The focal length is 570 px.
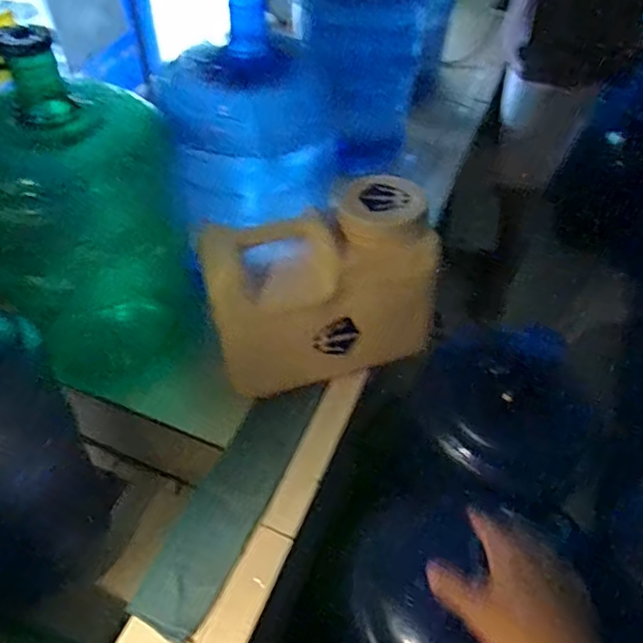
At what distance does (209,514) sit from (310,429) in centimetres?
18.0

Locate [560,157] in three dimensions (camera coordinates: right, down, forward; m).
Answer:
(0.657, -0.450, 1.561)

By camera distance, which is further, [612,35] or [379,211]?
[612,35]

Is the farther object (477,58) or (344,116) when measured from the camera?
(477,58)

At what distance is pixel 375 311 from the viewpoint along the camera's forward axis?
77.9cm

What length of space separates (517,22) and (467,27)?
0.273m

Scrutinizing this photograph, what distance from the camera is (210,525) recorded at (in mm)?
732

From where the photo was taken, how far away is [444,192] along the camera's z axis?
128.9cm

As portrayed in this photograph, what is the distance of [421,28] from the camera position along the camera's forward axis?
1087mm

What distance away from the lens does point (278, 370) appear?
0.795m

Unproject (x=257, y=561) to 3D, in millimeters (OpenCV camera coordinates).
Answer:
(-79, 295, 700)

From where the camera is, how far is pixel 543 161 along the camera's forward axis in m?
1.550

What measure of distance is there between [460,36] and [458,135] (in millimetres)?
498

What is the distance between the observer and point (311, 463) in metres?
0.784

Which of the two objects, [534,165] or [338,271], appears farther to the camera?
[534,165]

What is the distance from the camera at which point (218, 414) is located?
95.4cm

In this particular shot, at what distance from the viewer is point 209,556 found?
0.708 metres

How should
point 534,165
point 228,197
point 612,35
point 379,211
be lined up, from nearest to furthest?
point 379,211
point 228,197
point 612,35
point 534,165

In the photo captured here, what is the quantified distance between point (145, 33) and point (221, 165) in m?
0.768

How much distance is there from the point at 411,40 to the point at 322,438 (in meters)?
0.769

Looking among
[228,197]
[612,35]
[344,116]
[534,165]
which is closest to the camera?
[228,197]

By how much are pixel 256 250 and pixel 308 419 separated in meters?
0.262

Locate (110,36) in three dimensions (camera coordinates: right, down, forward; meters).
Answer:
(-0.449, -0.606, 1.209)
